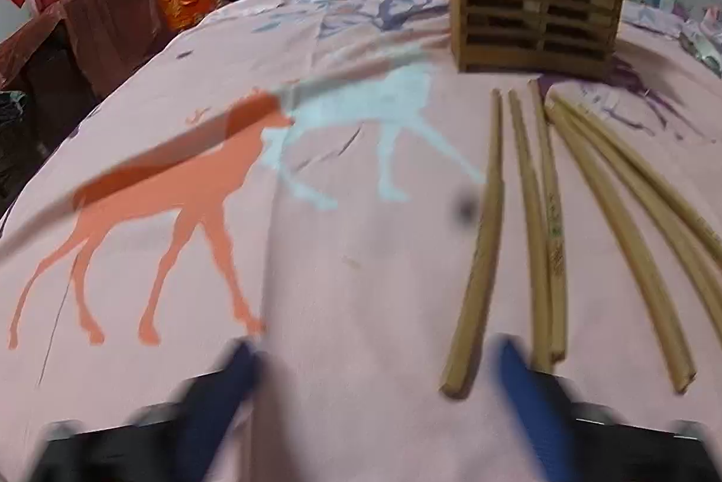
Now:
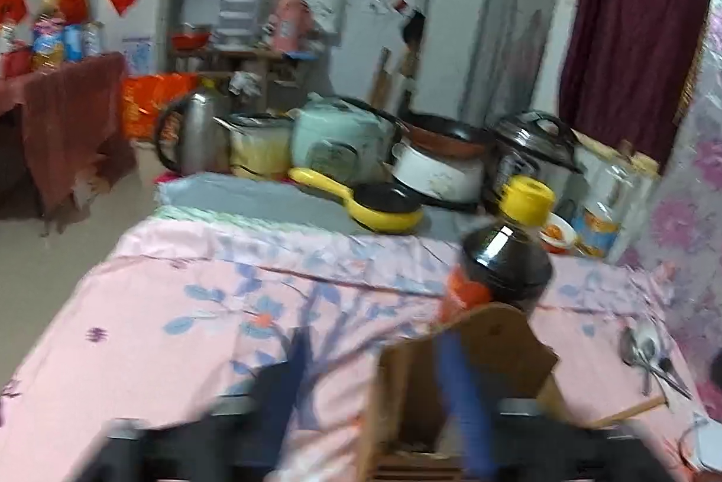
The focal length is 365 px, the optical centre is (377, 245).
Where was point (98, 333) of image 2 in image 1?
[186, 53]
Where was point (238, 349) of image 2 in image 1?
[325, 21]
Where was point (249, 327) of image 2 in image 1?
[334, 14]
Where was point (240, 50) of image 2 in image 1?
out of view
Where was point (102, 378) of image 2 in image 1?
[192, 64]
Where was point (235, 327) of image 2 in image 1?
[321, 16]
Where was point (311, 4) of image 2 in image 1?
out of view
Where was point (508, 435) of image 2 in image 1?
on the gripper
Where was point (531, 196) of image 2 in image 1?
out of view
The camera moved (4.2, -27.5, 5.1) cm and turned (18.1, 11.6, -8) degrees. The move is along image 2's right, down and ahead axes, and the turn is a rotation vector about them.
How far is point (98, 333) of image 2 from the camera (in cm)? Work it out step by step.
Match in image 1: (186, 53)
Lens distortion: too large to triangulate
Depth by eye ~ 34.2 cm
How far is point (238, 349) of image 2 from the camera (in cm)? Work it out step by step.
Match in image 1: (325, 21)
Lens distortion: too large to triangulate
Depth by eye ~ 38.3 cm
